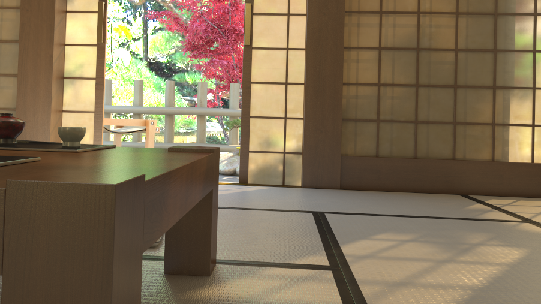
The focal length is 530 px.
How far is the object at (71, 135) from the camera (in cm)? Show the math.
Edges: (57, 132), (85, 132)
Physical size ≈ 7.5 cm
Apparent size = 85 − 57 = 28 px
Distance from the camera = focal length × physical size / apparent size = 530 × 7.5 / 28 = 142.0 cm
